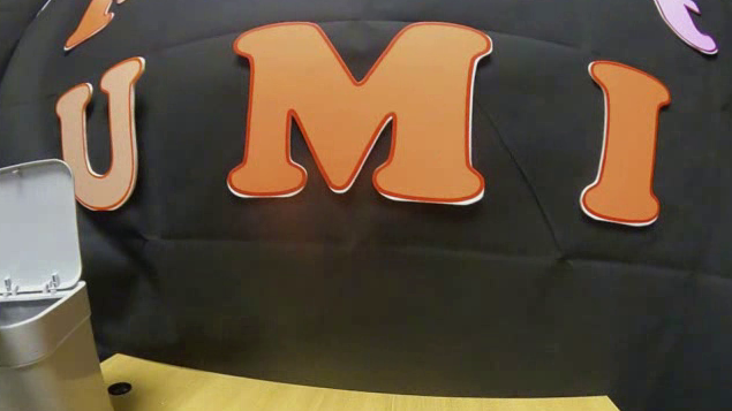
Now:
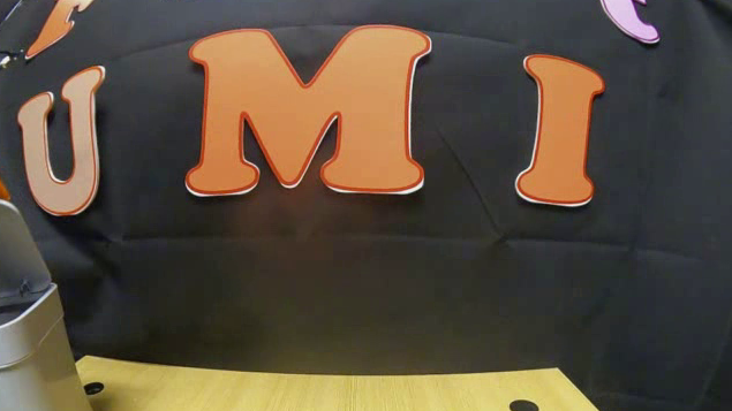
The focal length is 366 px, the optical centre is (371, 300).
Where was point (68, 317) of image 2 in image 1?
[96, 315]
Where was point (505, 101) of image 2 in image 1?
[570, 109]
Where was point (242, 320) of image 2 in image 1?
[282, 329]
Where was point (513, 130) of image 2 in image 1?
[578, 141]
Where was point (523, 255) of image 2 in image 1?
[584, 275]
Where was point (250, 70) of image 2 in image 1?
[299, 66]
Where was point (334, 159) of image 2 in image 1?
[388, 164]
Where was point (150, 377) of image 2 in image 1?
[181, 381]
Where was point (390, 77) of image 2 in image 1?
[449, 78]
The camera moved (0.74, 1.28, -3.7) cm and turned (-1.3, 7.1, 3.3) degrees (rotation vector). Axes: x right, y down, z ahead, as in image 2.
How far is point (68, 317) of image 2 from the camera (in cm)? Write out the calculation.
Match in image 1: (96, 315)
Lens distortion: too large to triangulate
Estimated depth ~ 60.5 cm
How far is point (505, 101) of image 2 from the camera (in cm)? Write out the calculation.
Match in image 1: (570, 109)
Lens distortion: too large to triangulate
Estimated depth ~ 43.6 cm
